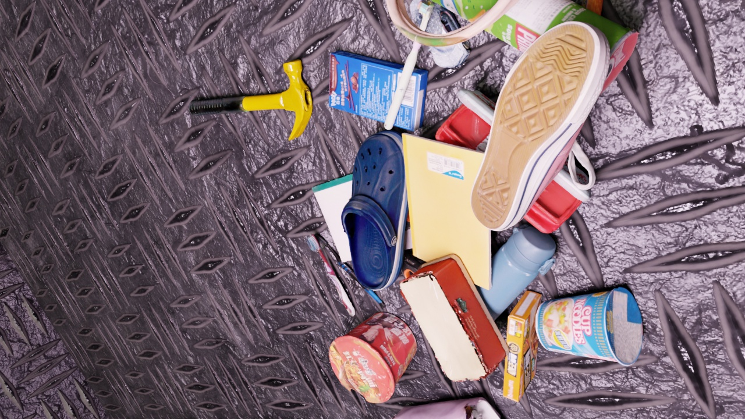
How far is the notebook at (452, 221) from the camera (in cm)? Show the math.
Opposite edges: (402, 134), (489, 288)
Physical size ≈ 24.4 cm
Size in pixels = sqrt((489 - 402)^2 + (288 - 134)^2) = 177 px
Focal length ≈ 530 px
Depth = focal length * physical size / size in pixels = 530 * 24.4 / 177 = 73.1 cm
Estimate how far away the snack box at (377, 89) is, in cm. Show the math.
Opposite edges: (329, 79), (425, 102)
Physical size ≈ 14.5 cm
Size in pixels = sqrt((425 - 329)^2 + (102 - 79)^2) = 99 px
Depth = focal length * physical size / size in pixels = 530 * 14.5 / 99 = 77.6 cm
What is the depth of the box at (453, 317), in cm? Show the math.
Opposite edges: (424, 264), (485, 376)
Physical size ≈ 18.3 cm
Size in pixels = sqrt((485 - 424)^2 + (376 - 264)^2) = 128 px
Depth = focal length * physical size / size in pixels = 530 * 18.3 / 128 = 75.8 cm
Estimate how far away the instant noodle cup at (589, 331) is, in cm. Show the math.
Opposite edges: (535, 327), (643, 327)
Physical size ≈ 14.3 cm
Size in pixels = 643 - 535 = 108 px
Depth = focal length * physical size / size in pixels = 530 * 14.3 / 108 = 70.2 cm
